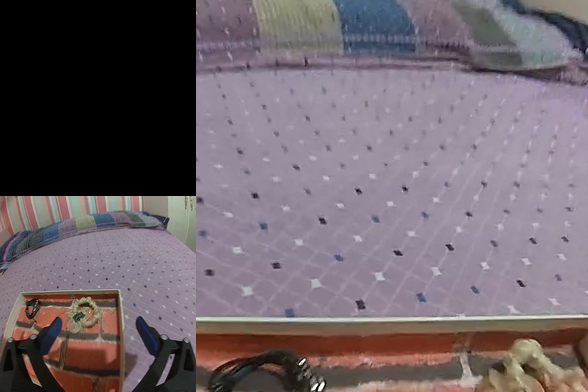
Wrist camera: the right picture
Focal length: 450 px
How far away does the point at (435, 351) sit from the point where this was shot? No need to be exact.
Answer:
30 centimetres
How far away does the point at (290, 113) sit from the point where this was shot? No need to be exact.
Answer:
62 centimetres
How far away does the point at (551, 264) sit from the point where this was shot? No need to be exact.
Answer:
44 centimetres
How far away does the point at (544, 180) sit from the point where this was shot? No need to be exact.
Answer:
60 centimetres
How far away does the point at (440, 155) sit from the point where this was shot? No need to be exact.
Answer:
58 centimetres
